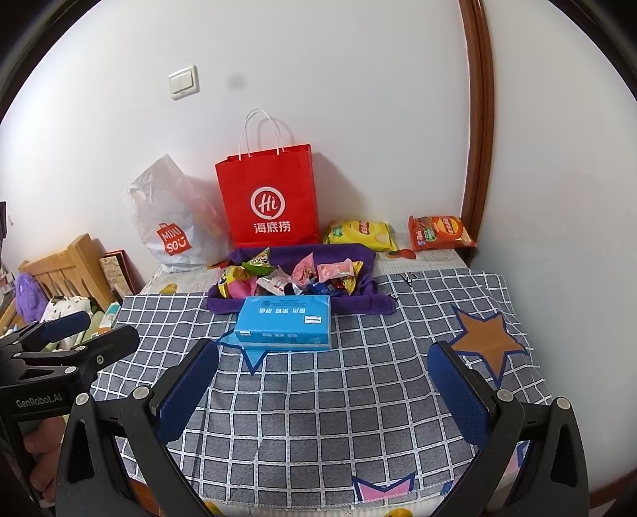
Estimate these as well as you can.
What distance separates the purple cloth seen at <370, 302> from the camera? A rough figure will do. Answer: Maybe 45 centimeters.
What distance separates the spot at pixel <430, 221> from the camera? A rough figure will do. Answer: Maybe 65 centimeters.
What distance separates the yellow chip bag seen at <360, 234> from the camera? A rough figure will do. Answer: Maybe 64 centimeters.
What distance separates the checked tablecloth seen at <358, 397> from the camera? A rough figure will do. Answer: Maybe 31 centimeters.
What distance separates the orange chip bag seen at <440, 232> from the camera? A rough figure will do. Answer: Maybe 63 centimeters.
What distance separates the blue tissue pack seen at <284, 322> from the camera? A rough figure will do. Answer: Maybe 38 centimeters.
